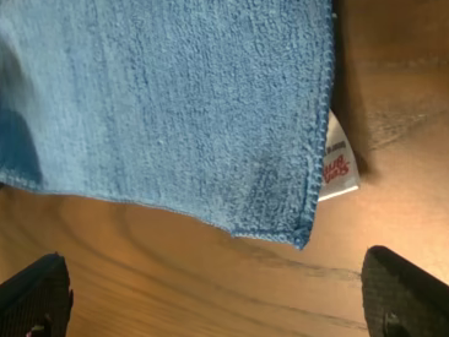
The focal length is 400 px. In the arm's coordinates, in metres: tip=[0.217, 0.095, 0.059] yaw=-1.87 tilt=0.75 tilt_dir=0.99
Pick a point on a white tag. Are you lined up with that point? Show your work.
White tag: pixel (340, 170)
Where the gripper would land if it went straight down: (319, 207)
Gap right in the picture ≈ 0.000 m
Gap up in the picture ≈ 0.009 m
Picture right, in the arm's axes = (cos(yaw), sin(yaw)) = (cos(-1.87), sin(-1.87)) = (-0.295, -0.956)
Picture up, in the arm's axes = (-sin(yaw), cos(yaw)) = (0.956, -0.295)
Move = gap right × picture right + gap up × picture up = 0.000 × (-0.295, -0.956) + 0.009 × (0.956, -0.295) = (0.009, -0.003) m
New position = tip + move = (0.217, 0.095) + (0.009, -0.003) = (0.226, 0.092) m
Length of the move = √(0.009² + (-0.003)²) = 0.009 m
Lined up (within 0.02 m)? 0.009 < 0.02, so yes
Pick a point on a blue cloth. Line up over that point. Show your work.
Blue cloth: pixel (157, 12)
Where the gripper would land if it went straight down: (319, 207)
Gap right in the picture ≈ -0.097 m
Gap up in the picture ≈ 0.067 m
Picture right, in the arm's axes = (cos(yaw), sin(yaw)) = (cos(-1.87), sin(-1.87)) = (-0.295, -0.956)
Picture up, in the arm's axes = (-sin(yaw), cos(yaw)) = (0.956, -0.295)
Move = gap right × picture right + gap up × picture up = -0.097 × (-0.295, -0.956) + 0.067 × (0.956, -0.295) = (0.093, 0.073) m
New position = tip + move = (0.217, 0.095) + (0.093, 0.073) = (0.310, 0.168) m
Length of the move = √(0.093² + 0.073²) = 0.118 m
Lined up to begin with (within 0.02 m)? 0.118 ≥ 0.02, so no
